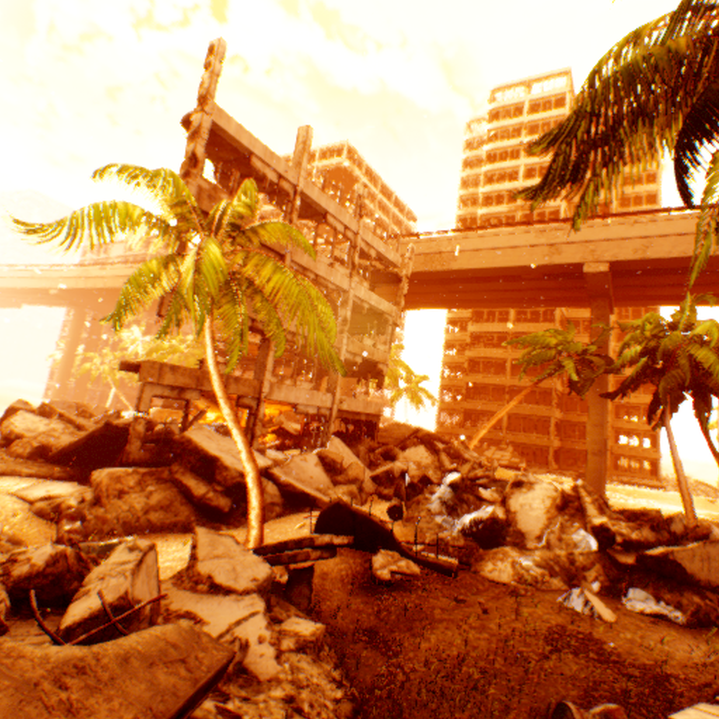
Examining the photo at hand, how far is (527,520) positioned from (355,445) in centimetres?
973

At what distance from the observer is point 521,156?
52.4 metres

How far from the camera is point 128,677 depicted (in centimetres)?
398

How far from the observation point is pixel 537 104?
5372 cm

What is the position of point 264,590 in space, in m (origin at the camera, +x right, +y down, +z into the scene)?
(-1.50, 3.71, 7.67)

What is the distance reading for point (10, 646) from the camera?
3750 millimetres

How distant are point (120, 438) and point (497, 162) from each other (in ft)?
176

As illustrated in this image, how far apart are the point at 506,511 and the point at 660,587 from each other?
5012 mm

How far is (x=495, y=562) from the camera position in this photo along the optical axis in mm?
11707

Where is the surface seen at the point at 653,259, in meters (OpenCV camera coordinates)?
(19.74, -6.74, 28.24)

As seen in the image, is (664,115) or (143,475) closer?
(664,115)

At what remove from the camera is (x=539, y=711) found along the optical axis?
6.52 metres

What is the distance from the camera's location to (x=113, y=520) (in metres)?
11.8

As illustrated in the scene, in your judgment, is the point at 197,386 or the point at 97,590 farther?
the point at 197,386

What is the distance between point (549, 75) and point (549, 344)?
4492 cm

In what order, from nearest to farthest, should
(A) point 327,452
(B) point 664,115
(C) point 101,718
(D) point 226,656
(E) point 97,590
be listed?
(C) point 101,718, (D) point 226,656, (E) point 97,590, (B) point 664,115, (A) point 327,452

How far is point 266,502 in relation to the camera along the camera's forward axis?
44.8ft

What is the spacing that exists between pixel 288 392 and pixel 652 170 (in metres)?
58.6

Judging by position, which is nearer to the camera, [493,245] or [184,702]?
[184,702]

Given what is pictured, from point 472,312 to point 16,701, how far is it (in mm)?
52282

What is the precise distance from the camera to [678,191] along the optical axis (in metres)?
6.14

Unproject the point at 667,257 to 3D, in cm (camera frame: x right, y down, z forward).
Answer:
(2038, -674, 2777)

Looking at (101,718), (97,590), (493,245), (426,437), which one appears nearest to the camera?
(101,718)
